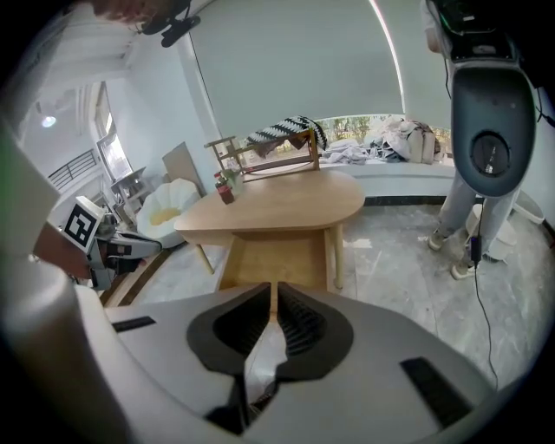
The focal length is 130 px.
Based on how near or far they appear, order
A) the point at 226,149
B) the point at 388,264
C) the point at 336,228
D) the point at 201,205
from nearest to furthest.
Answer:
1. the point at 336,228
2. the point at 388,264
3. the point at 201,205
4. the point at 226,149

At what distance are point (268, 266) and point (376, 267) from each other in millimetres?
624

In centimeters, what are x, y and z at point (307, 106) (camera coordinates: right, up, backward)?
(24.9, 91.7, -84.0)

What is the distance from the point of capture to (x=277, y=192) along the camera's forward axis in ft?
1.985

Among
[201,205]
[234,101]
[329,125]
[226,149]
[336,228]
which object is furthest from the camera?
[226,149]

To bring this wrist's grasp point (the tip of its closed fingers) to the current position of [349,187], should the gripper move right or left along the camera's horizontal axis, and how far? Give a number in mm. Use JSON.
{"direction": "right", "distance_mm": 298}

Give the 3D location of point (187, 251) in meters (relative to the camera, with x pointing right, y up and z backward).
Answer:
(-0.904, -0.325, -1.165)

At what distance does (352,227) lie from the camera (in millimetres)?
902

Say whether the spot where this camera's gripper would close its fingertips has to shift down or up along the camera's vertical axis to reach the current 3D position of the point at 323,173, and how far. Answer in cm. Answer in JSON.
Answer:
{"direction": "up", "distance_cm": 30.0}

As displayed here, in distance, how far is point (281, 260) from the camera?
0.439 m

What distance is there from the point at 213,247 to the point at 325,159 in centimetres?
126.4

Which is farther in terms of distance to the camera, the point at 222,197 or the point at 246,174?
the point at 246,174

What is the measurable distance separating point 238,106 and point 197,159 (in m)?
0.717

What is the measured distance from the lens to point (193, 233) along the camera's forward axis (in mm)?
567

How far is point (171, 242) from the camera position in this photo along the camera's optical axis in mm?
1117

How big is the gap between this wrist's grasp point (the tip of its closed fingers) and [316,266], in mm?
324

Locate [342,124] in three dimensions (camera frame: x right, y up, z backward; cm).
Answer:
(64.4, 93.9, -103.3)

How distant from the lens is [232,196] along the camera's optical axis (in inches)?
25.49

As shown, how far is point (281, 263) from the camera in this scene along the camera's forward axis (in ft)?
1.423

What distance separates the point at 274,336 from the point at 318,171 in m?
0.886

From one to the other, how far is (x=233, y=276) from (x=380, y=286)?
27.60 inches

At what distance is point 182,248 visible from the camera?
123.7 cm

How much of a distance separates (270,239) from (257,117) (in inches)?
44.65

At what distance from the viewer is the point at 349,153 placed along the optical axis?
0.862 metres

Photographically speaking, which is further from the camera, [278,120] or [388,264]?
[278,120]

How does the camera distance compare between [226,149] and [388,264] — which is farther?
[226,149]

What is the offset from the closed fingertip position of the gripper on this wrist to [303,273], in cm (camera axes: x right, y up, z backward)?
(9.3, -11.5, -28.2)
